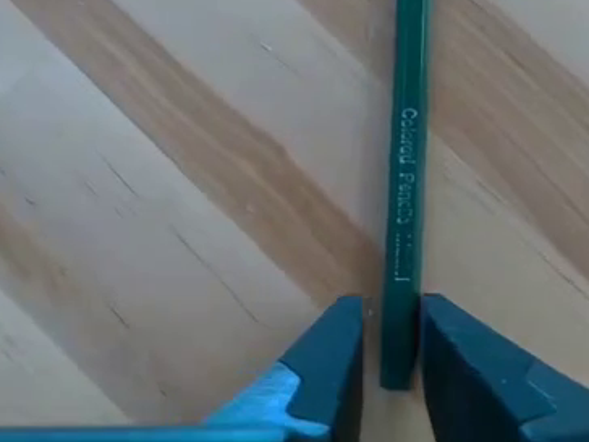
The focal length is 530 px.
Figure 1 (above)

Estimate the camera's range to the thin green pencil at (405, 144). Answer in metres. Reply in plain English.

Close to 0.103 m.

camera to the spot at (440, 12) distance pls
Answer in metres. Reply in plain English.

0.106 m, roughly.

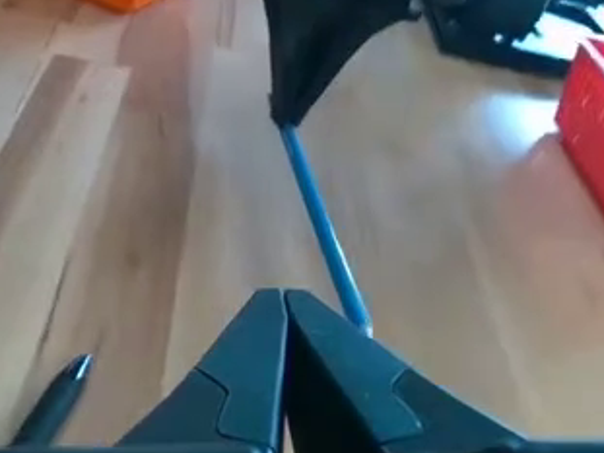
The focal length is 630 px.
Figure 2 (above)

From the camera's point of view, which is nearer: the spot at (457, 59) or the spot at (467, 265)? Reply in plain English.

The spot at (467, 265) sits closer.

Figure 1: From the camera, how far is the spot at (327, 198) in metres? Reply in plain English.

The depth is 0.105 m.

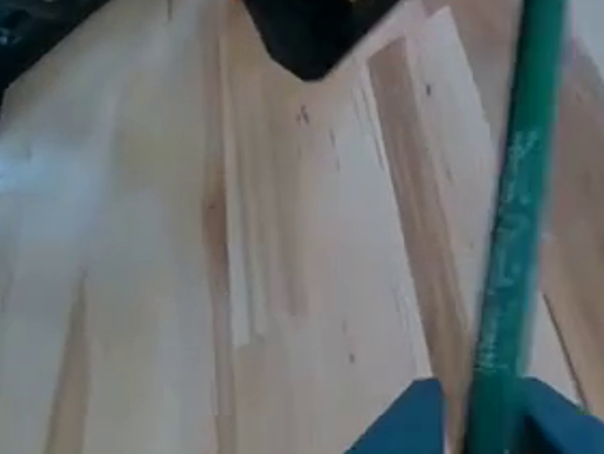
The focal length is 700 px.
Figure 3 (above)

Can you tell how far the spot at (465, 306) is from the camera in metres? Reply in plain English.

Maybe 0.228 m.

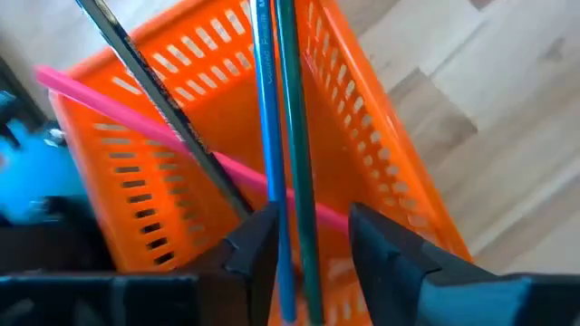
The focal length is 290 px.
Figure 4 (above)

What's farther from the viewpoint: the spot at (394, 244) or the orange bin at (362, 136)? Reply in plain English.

The orange bin at (362, 136) is more distant.

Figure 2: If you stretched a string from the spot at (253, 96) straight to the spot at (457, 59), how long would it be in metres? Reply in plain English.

The distance is about 0.186 m.

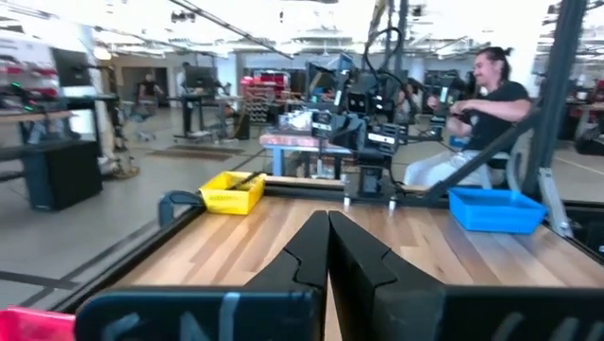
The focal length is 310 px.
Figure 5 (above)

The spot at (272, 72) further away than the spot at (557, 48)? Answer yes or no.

Yes

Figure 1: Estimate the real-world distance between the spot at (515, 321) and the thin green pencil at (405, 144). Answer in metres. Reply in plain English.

Approximately 0.042 m.

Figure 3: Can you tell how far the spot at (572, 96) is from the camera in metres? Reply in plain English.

It's 0.238 m away.

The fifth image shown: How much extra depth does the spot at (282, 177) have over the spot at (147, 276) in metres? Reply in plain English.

Something like 0.476 m.

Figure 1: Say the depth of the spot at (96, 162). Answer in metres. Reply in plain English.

That's 0.109 m.

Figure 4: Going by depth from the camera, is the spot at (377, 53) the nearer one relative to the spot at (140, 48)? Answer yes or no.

No

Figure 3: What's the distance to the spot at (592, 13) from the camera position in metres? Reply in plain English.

The depth is 0.248 m.

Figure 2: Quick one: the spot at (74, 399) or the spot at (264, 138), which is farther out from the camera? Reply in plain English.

I think the spot at (264, 138).

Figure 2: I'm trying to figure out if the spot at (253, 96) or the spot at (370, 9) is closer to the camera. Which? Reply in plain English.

That's the spot at (370, 9).

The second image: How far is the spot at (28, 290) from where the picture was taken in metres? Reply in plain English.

I'd estimate 0.220 m.

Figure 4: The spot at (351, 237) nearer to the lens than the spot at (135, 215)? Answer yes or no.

Yes

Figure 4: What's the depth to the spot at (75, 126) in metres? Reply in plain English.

Roughly 0.117 m from the viewpoint.

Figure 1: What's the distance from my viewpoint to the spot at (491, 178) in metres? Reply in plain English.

Looks like 0.104 m.

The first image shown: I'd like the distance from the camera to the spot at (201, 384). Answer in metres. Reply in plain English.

About 0.105 m from the camera.

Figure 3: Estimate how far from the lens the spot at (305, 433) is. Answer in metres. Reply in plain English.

Maybe 0.249 m.

